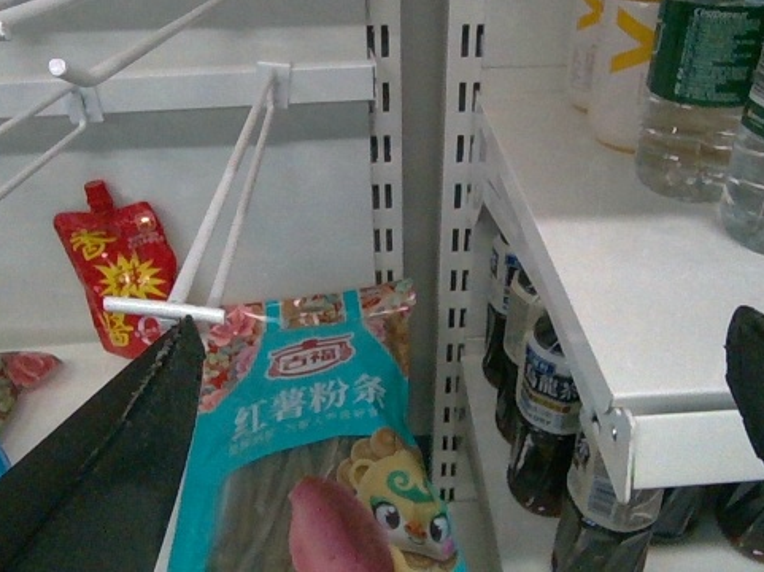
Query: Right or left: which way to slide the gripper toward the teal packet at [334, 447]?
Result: left
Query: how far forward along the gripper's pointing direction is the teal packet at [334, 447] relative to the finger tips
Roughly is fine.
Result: 23 centimeters
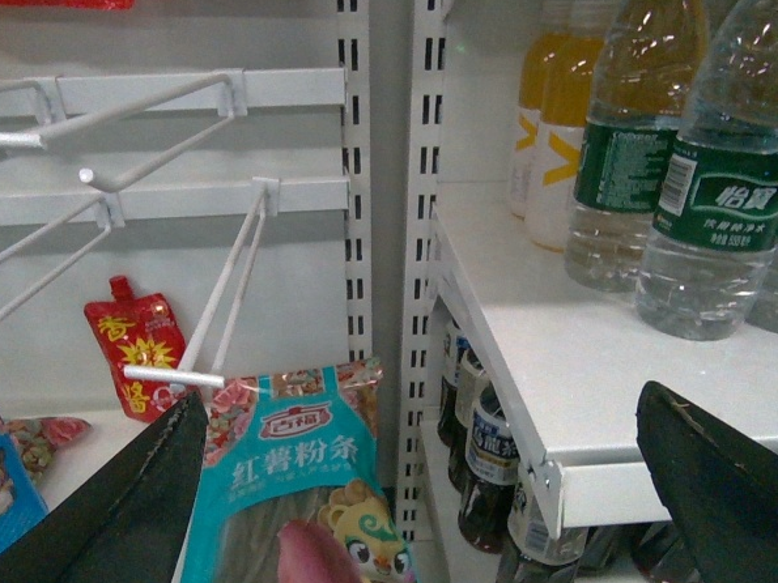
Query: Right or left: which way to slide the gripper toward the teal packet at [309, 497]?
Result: left
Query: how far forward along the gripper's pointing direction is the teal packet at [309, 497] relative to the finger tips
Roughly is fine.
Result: 23 centimeters
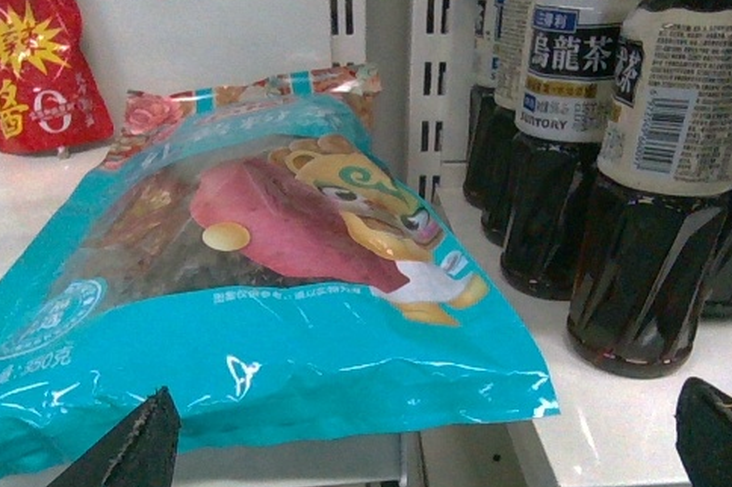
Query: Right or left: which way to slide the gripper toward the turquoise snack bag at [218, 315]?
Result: left
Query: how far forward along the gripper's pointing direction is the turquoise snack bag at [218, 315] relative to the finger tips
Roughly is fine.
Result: 9 centimeters
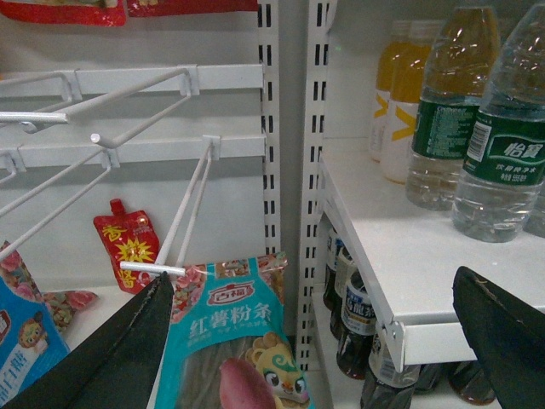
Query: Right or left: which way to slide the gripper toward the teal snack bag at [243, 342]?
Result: left
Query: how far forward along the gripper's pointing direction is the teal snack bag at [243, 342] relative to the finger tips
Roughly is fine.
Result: 23 centimeters
